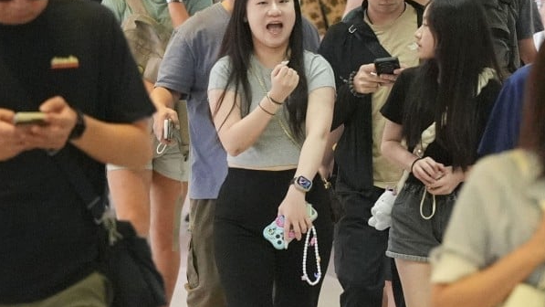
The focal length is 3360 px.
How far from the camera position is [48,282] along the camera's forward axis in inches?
308

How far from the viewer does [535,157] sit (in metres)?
6.94

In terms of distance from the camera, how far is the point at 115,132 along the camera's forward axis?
7831 millimetres

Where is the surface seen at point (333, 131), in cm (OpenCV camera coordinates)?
(22, -8, 1234)

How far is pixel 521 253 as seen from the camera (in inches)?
264

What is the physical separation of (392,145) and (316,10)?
513 centimetres

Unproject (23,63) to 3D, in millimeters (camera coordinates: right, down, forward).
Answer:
(-582, -210, 7837)

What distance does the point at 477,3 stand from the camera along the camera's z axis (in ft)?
36.8

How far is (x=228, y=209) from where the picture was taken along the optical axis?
1138cm

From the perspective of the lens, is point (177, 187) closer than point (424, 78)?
No

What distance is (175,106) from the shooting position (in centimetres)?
1463

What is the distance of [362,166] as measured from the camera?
1226cm

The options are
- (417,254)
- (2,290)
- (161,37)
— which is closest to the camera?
(2,290)

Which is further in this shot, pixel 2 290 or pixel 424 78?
pixel 424 78

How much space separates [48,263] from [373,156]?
454 cm

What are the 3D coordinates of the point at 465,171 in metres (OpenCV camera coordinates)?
(0.64, 0.06, 11.22)

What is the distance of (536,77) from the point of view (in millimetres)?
6993

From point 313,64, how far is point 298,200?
2.35 feet

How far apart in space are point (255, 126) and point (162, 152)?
11.0 feet

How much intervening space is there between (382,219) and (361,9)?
3.53 feet

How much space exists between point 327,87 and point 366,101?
741 millimetres

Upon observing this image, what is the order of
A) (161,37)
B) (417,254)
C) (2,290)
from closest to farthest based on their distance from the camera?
1. (2,290)
2. (417,254)
3. (161,37)
